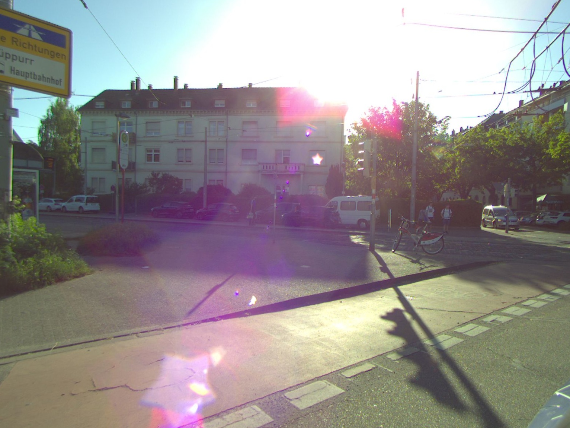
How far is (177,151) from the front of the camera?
48664 mm

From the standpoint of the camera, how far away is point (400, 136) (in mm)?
29685

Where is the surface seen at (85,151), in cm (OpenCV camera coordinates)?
(-2255, -685, 4082)

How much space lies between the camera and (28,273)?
19.4ft

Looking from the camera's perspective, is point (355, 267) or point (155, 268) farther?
point (355, 267)

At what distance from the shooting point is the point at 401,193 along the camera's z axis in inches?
1282

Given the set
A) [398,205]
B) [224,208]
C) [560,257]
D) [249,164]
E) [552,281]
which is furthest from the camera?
[249,164]

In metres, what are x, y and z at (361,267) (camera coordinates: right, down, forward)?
(1.69, 1.13, 8.24)

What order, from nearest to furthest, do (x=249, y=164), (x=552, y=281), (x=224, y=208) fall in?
1. (x=552, y=281)
2. (x=224, y=208)
3. (x=249, y=164)

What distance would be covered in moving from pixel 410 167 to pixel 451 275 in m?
23.2

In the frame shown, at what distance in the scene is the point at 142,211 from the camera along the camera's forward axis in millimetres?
37678

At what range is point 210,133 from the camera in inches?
1913

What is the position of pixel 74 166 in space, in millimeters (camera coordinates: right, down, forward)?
(-29927, -6464, 51351)

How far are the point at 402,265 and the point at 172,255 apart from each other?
215 inches

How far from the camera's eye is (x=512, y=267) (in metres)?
9.11

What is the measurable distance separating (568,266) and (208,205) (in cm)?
2499

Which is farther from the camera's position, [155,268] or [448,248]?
[448,248]

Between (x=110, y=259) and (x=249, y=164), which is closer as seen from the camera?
(x=110, y=259)

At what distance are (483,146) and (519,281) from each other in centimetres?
4841

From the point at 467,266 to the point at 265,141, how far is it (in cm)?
4014

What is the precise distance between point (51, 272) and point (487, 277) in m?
8.46

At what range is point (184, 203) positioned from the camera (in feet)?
104

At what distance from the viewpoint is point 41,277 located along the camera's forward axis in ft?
19.8
